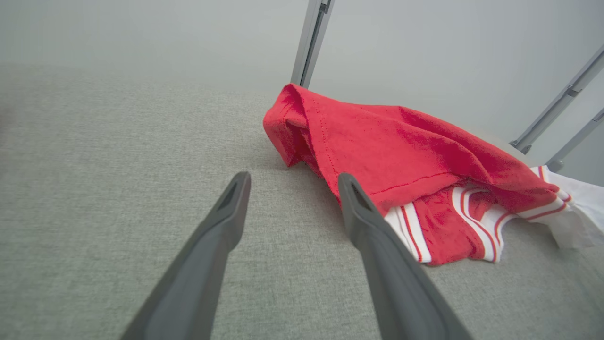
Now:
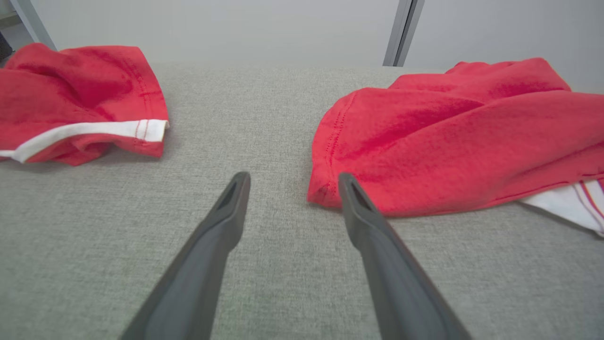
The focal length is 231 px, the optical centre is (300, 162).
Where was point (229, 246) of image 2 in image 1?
on the gripper
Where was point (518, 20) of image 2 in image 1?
[399, 62]
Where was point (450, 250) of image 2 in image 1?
[276, 288]
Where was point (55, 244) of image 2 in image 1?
out of view
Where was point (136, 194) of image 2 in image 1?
out of view
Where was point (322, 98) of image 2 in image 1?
[196, 125]
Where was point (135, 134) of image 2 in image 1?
out of view
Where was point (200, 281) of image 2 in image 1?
on the gripper
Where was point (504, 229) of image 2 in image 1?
[331, 261]
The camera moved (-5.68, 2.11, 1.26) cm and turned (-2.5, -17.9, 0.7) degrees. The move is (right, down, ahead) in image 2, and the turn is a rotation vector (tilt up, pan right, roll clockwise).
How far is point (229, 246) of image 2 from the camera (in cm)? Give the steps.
Same point in image 1: it moves with the camera, so can't triangulate
Estimated depth ≈ 7.7 cm
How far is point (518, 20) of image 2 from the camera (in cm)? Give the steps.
Same point in image 1: (399, 62)
Lens distortion: too large to triangulate
Estimated depth ≈ 55.2 cm
